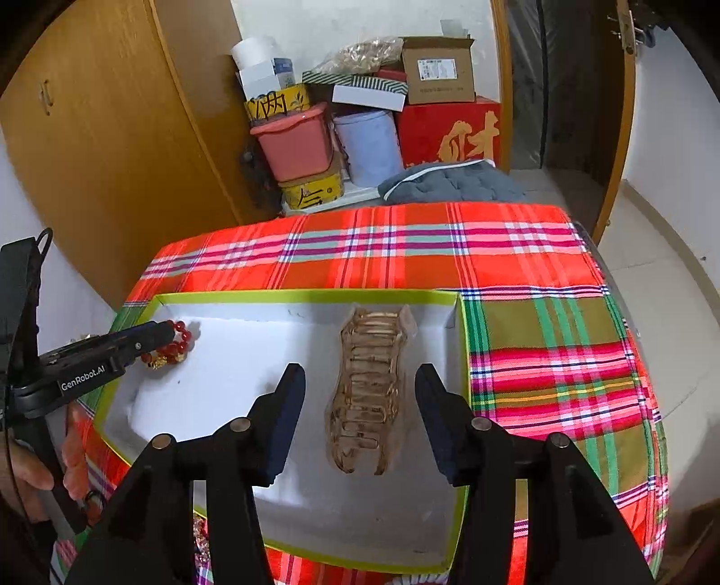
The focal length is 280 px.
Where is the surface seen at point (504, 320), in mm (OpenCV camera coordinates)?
(103, 13, 175)

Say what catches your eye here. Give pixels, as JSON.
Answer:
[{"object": "wooden cabinet", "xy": [112, 157]}]

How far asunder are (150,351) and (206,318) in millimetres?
70

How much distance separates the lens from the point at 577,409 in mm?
121

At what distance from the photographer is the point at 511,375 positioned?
0.150 metres

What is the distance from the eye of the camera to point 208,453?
0.220 ft

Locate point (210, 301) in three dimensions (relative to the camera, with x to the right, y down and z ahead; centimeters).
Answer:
(-12.7, -0.1, 21.5)

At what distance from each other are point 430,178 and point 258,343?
0.698m

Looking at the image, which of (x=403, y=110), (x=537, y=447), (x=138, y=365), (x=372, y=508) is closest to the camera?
(x=537, y=447)

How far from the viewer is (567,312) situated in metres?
0.164

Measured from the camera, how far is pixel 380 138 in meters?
0.752

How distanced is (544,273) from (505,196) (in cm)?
53.2

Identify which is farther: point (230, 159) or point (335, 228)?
point (230, 159)

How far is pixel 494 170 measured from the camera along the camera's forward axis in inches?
26.96

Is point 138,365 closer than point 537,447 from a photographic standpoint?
No

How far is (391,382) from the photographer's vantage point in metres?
0.118

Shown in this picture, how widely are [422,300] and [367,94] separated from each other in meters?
0.758

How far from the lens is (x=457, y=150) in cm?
85.6
